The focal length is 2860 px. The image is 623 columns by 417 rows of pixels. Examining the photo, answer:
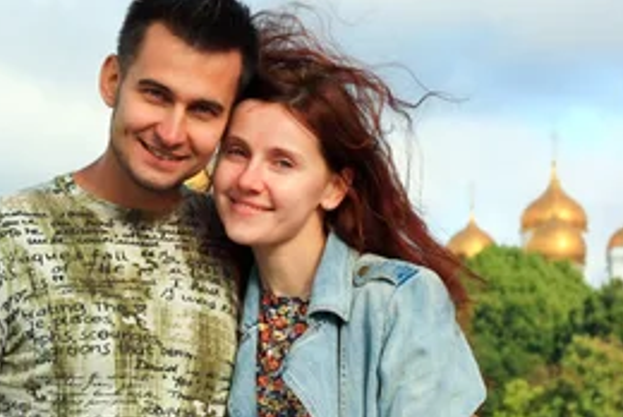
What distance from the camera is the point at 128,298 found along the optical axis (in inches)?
172

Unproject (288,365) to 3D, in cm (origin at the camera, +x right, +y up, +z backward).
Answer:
(-3, -24, -440)

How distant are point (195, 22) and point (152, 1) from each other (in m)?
0.08

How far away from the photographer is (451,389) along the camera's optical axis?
14.5ft

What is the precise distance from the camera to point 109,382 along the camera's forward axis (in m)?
4.33

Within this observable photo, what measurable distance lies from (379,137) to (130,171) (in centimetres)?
46

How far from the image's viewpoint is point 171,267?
14.6 feet

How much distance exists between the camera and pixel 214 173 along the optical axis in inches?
180

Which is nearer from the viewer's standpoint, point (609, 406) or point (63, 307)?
point (63, 307)

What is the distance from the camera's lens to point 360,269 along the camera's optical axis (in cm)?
455

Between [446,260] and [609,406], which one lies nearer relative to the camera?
[446,260]

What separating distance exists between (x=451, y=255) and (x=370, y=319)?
386mm

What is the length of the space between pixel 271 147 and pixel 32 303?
19.2 inches

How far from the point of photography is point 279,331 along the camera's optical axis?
4.52 metres

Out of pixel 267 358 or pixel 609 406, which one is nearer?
pixel 267 358

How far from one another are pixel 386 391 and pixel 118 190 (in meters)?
0.53

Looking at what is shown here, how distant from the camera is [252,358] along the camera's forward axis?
4474mm

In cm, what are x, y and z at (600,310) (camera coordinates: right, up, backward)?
(574, -203, -5725)

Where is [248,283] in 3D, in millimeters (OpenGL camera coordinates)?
(-102, -122, -4624)

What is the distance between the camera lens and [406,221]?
4.72m

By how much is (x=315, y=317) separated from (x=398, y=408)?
207mm
